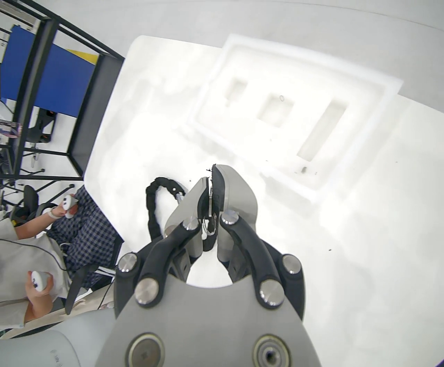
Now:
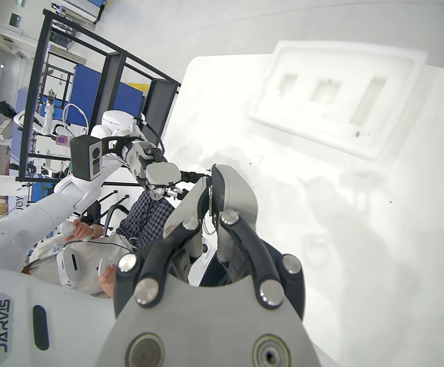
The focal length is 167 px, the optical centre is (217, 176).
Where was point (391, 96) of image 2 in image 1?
[348, 130]
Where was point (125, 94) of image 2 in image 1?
[70, 65]
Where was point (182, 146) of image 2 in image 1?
[118, 145]
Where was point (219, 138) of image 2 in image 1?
[159, 144]
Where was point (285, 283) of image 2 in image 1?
on the gripper
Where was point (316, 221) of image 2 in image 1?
hidden
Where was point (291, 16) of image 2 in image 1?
[263, 6]
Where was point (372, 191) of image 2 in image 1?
[312, 234]
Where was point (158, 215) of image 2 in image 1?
[93, 220]
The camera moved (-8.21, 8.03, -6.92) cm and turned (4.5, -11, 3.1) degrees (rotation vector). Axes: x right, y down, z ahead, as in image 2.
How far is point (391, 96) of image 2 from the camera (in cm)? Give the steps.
In image 1: (348, 130)
Lens distortion: too large to triangulate
Depth by eye ~ 26.7 cm
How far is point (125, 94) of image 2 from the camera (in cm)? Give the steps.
In image 1: (70, 65)
Lens distortion: too large to triangulate
Depth by eye ~ 190.7 cm
